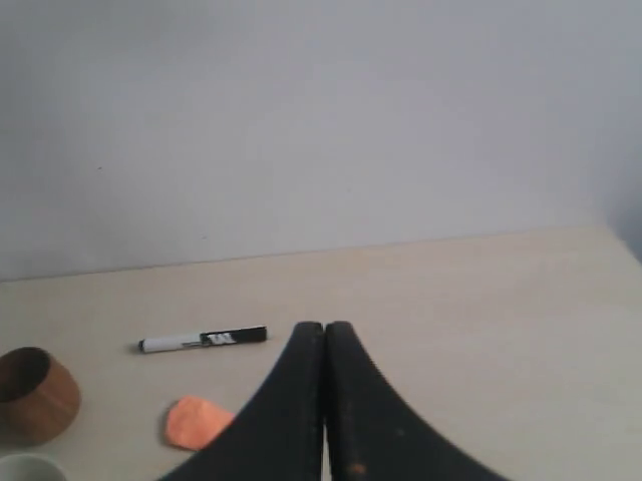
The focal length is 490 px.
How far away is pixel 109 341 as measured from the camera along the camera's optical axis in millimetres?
595

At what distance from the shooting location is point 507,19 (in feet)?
1.642

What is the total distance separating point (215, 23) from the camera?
19.05 inches

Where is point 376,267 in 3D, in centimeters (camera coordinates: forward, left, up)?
(65.9, -7.6, -6.1)

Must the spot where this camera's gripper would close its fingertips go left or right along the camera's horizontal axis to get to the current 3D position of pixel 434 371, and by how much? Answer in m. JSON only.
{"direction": "right", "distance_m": 0.121}

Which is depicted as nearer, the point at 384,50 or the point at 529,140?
the point at 384,50

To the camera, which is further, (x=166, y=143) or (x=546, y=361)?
(x=166, y=143)

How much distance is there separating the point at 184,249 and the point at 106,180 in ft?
0.446

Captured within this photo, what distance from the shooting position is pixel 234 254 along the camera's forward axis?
68.3 cm

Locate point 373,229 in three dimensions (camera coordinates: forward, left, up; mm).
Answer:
(671, -74, -12)

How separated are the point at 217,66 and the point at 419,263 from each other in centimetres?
35.4

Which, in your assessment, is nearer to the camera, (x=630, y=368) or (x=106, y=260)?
(x=630, y=368)

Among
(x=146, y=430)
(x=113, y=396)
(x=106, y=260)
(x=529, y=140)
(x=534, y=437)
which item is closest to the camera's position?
(x=534, y=437)

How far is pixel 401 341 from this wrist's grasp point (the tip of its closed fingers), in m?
0.462

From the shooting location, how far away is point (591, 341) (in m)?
0.542

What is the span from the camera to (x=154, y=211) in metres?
0.627

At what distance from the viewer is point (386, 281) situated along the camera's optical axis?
638 millimetres

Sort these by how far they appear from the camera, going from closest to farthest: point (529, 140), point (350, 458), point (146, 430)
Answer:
point (350, 458) < point (146, 430) < point (529, 140)

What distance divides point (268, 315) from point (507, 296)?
29.1cm

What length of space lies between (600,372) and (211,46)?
516 mm

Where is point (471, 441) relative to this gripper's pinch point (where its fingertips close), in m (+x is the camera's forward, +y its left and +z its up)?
(0.345, -0.140, -0.172)

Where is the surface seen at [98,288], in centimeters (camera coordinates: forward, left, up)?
(66.6, 29.5, -9.0)

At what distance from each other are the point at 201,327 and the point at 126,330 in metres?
0.091

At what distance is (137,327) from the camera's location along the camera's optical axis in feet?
1.996

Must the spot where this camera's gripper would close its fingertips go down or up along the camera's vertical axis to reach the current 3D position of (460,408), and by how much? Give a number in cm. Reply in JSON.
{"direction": "down", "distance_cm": 15.1}

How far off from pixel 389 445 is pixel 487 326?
21.27 inches

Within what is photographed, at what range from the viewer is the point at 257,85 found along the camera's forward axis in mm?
527
